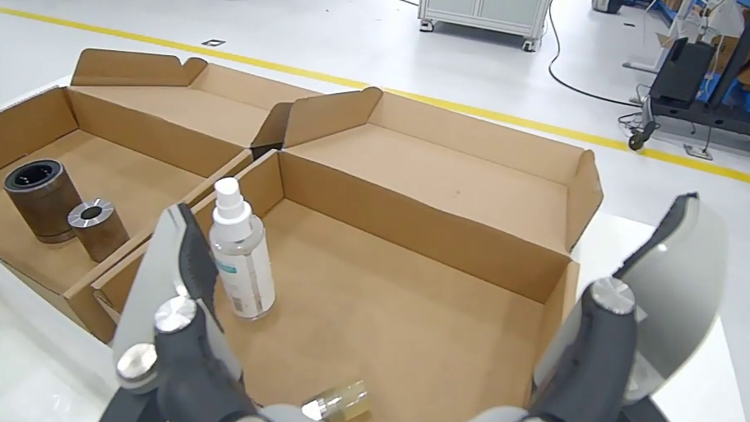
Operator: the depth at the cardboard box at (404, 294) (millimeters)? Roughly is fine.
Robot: 370 mm
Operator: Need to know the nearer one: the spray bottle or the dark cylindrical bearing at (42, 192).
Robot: the spray bottle
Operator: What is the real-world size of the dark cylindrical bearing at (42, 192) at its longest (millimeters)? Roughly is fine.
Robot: 83 mm
